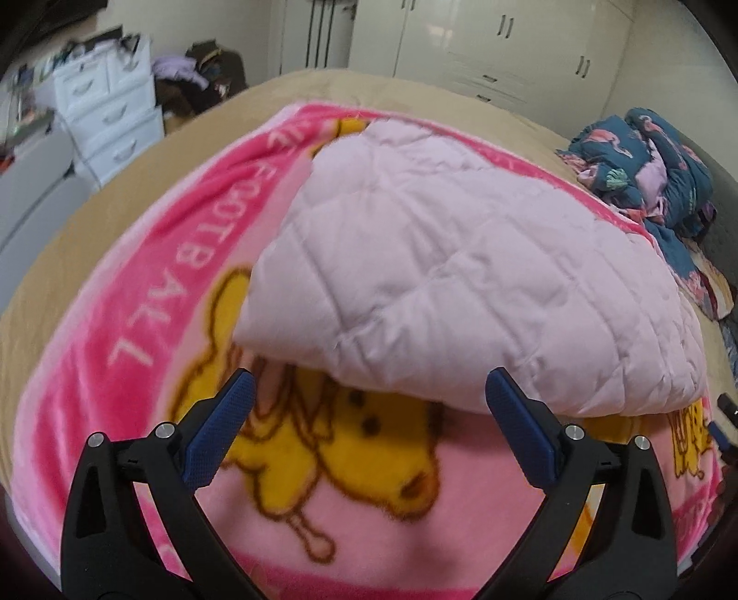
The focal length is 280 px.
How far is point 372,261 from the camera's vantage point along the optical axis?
0.150m

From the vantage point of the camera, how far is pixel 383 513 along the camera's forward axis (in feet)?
0.456

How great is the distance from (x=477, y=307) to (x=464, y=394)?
5.0 centimetres

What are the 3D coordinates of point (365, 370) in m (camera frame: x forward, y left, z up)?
(0.144, 0.002, -0.039)

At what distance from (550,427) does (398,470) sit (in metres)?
0.124

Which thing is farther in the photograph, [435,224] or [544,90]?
[544,90]

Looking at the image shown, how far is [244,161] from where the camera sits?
336 millimetres

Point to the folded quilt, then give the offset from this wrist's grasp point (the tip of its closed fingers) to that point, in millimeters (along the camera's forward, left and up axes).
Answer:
(462,286), offset (17, -50, 39)

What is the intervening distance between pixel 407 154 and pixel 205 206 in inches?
9.15

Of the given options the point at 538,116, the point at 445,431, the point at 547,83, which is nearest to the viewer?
the point at 445,431

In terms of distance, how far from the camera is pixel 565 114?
5.684ft

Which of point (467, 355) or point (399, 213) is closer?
point (467, 355)

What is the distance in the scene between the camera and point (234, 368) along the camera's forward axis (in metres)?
0.182

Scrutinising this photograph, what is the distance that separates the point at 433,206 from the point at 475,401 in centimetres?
12.7

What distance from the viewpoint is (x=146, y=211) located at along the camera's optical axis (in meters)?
0.260

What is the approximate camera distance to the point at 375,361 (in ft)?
0.462

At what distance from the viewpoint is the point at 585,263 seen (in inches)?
6.75

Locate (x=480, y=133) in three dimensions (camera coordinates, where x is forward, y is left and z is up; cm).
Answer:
(70.3, -33.2, 47.9)
